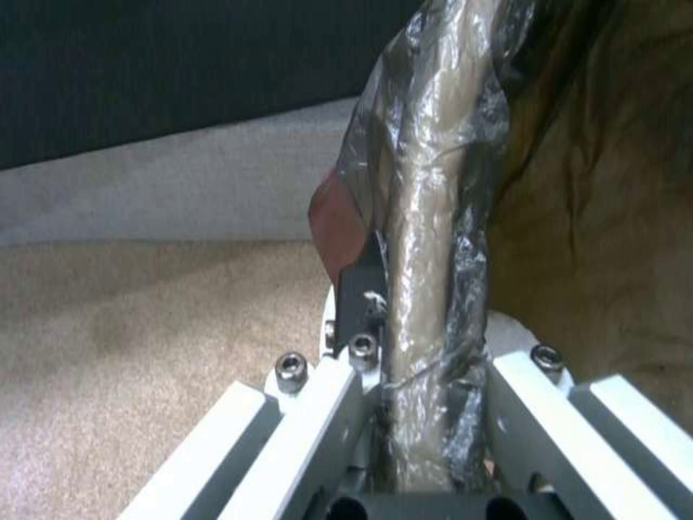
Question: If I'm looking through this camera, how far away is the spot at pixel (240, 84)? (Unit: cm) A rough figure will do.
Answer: about 35 centimetres

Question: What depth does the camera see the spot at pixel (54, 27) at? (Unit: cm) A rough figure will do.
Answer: about 27 centimetres

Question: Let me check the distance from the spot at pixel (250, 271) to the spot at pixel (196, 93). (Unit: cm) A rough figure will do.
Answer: about 23 centimetres

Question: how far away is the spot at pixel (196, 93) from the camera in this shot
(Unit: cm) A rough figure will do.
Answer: about 34 centimetres

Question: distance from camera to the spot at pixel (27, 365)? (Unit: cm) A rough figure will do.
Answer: about 47 centimetres

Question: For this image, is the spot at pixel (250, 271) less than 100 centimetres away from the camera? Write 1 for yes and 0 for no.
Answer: 1

